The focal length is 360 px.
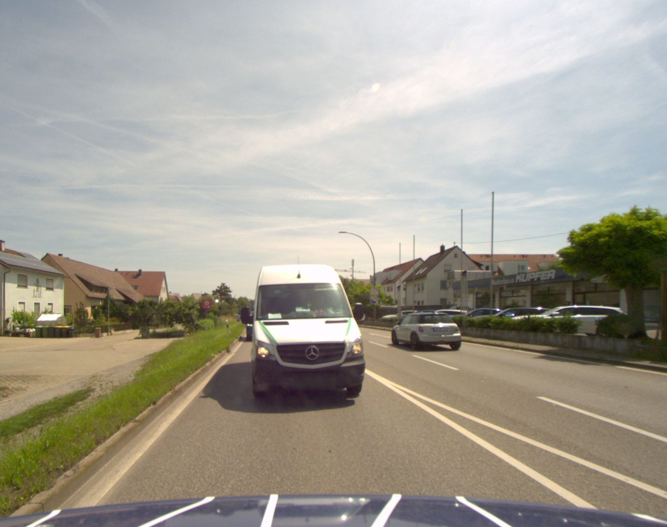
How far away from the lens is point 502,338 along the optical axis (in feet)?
56.4

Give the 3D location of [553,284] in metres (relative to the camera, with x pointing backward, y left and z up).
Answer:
(-30.08, -15.82, -1.83)

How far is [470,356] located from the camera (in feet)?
41.7

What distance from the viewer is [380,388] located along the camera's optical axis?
764cm

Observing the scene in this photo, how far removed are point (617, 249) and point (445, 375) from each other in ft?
22.3

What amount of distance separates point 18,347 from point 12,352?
5.07 metres

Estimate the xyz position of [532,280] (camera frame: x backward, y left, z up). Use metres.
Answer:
(-30.81, -14.72, -1.52)

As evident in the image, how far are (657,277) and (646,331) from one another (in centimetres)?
173

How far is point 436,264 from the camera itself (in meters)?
61.2

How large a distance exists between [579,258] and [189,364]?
39.9 feet

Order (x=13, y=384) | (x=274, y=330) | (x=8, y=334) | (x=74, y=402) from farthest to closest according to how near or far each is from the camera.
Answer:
(x=8, y=334) → (x=13, y=384) → (x=74, y=402) → (x=274, y=330)

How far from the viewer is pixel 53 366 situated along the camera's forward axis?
12.6 metres

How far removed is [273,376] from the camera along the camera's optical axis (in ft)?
17.8

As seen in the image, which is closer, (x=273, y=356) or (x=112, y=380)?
(x=273, y=356)

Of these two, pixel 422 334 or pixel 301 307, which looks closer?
pixel 301 307

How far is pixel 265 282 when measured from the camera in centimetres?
728

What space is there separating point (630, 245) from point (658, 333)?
288 centimetres

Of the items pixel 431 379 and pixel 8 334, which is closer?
pixel 431 379

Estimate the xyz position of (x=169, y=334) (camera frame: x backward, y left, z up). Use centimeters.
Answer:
(-2965, 1468, -617)

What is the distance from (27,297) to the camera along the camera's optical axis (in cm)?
3242

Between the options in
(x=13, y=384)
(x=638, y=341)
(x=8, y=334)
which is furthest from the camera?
(x=8, y=334)

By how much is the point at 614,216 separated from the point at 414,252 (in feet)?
55.8

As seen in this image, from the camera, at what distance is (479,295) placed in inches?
1636
